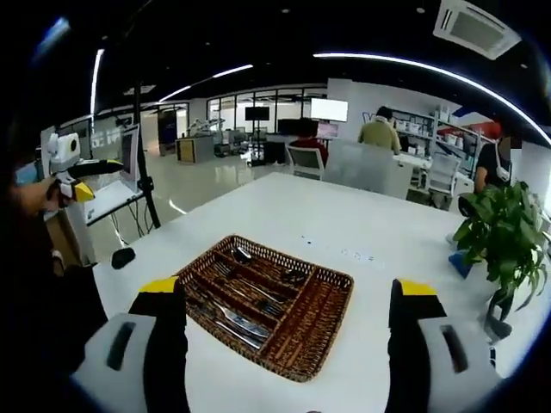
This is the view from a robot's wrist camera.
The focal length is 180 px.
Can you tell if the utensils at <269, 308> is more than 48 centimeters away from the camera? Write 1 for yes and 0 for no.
0

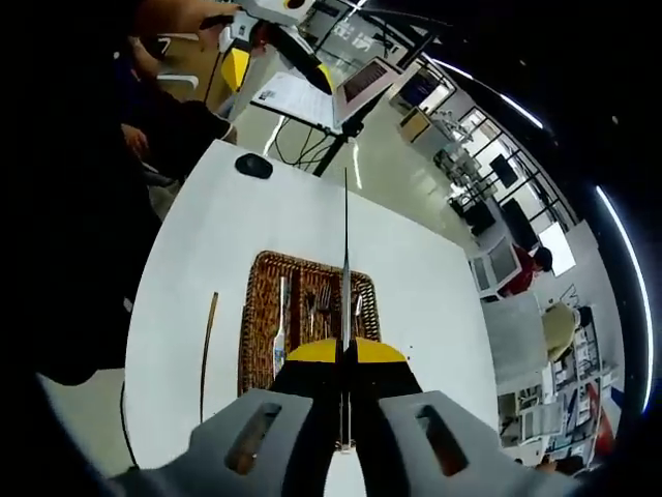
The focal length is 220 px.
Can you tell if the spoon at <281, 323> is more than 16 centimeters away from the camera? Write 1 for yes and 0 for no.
1

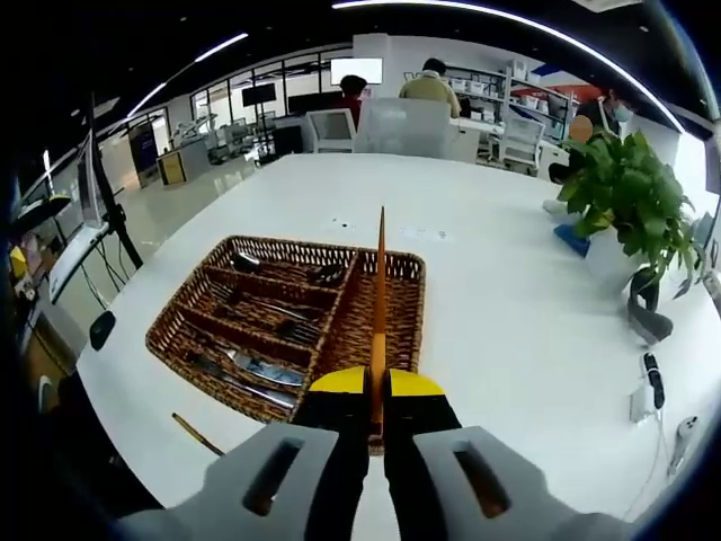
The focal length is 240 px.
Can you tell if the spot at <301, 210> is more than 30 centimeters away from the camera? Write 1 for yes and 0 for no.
1

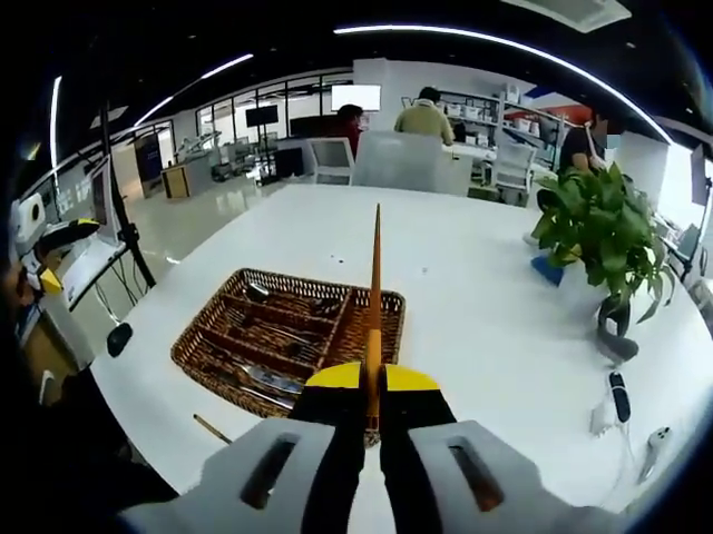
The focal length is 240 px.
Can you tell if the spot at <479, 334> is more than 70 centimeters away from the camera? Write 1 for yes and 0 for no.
0

